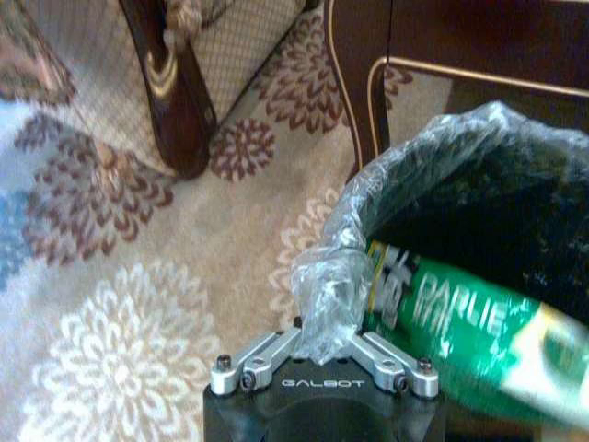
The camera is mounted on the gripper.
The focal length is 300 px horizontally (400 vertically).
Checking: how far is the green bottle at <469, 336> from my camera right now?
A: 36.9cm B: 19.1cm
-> B
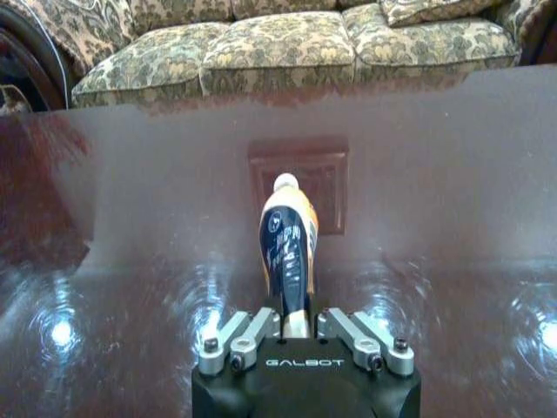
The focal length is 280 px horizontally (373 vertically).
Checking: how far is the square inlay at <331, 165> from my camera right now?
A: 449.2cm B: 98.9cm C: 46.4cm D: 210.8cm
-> C
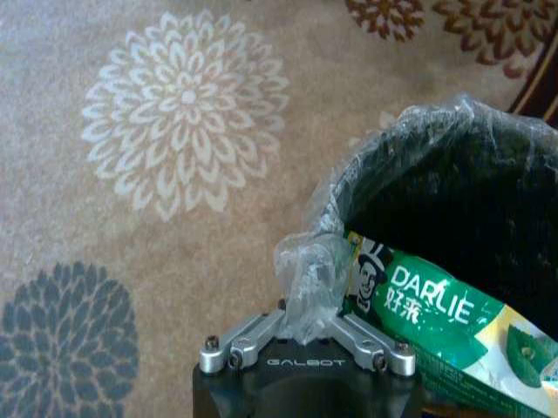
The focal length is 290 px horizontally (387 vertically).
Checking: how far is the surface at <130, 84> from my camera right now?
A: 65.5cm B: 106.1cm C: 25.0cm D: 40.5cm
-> A
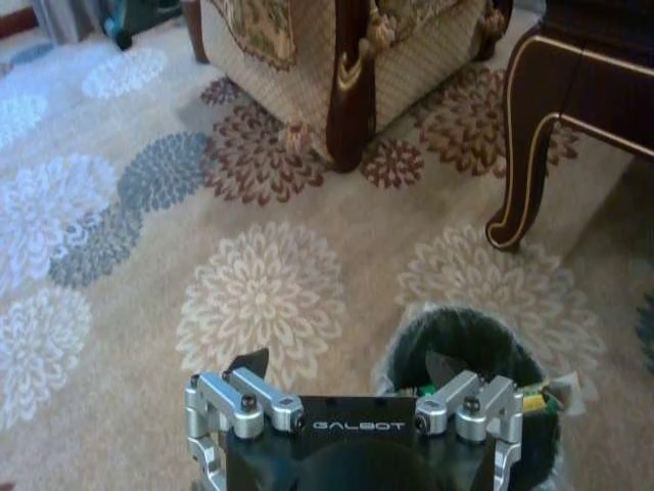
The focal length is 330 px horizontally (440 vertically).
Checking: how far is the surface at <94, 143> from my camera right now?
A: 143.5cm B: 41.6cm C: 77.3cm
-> A
